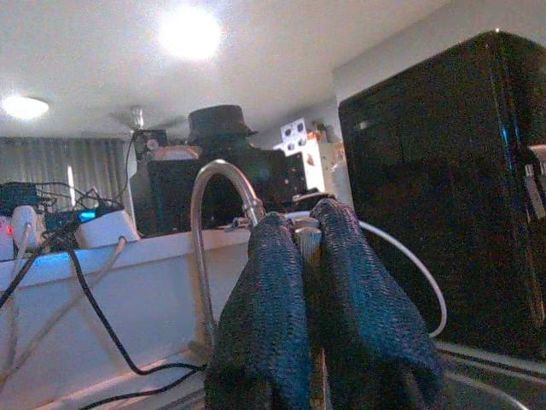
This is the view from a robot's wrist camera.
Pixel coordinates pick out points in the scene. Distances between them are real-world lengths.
what is distance between pixel [411, 122] and pixel [136, 352] Answer: Looks like 0.545 metres.
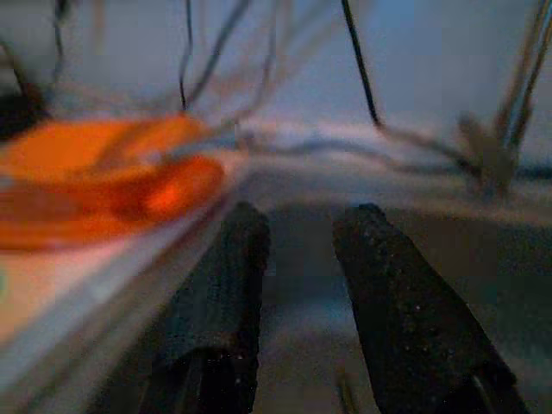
what is distance between pixel [88, 267] and pixel [335, 191] Answer: Looks like 0.238 metres.
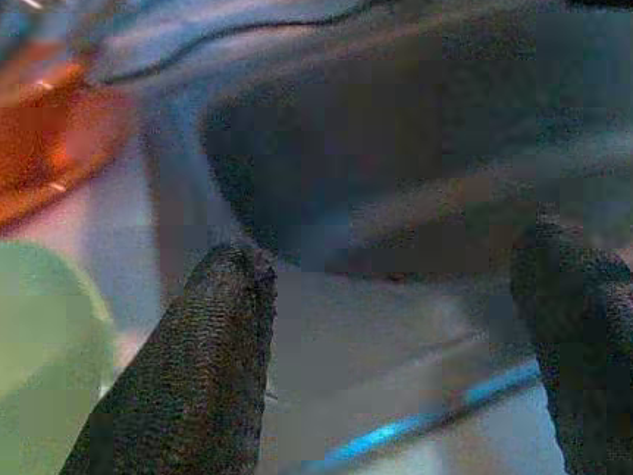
what is distance between pixel [489, 205] and pixel [144, 140] Answer: Looks like 0.309 metres.
